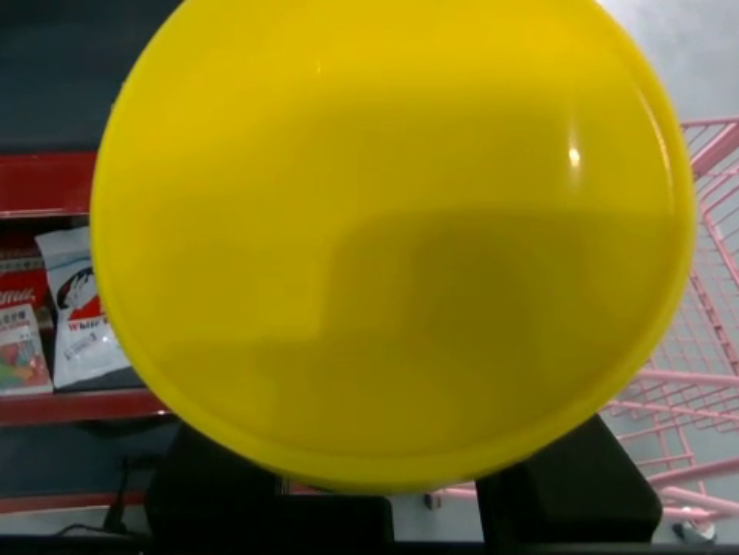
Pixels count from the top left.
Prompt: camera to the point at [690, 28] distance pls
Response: about 2195 millimetres

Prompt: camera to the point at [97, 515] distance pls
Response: about 990 millimetres

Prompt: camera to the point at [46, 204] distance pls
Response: about 292 millimetres

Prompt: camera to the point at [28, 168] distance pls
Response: about 283 millimetres

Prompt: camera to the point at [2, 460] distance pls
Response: about 947 millimetres

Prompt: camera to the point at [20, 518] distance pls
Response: about 970 millimetres

